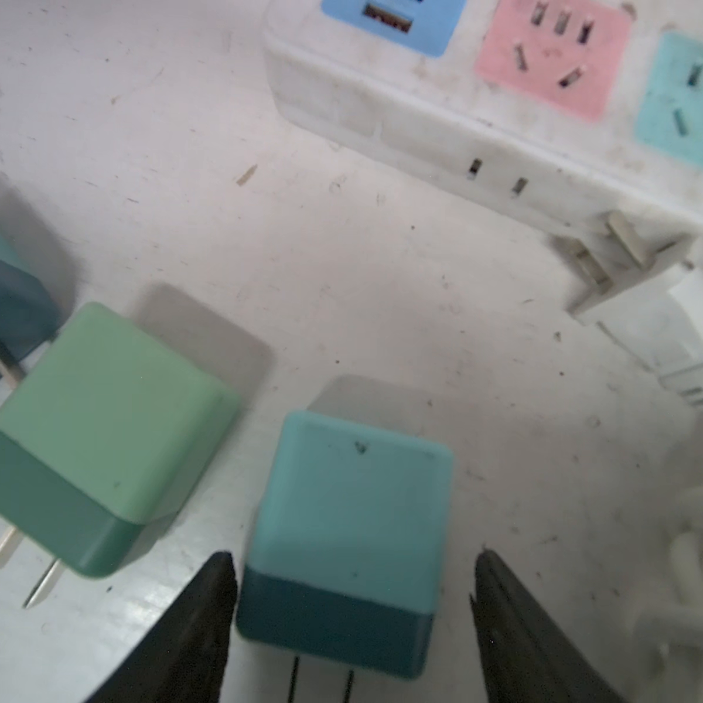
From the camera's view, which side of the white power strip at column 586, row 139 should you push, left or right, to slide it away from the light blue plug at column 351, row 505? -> left
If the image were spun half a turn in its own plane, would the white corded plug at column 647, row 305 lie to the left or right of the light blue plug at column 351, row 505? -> left
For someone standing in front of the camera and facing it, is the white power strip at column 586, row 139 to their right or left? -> left
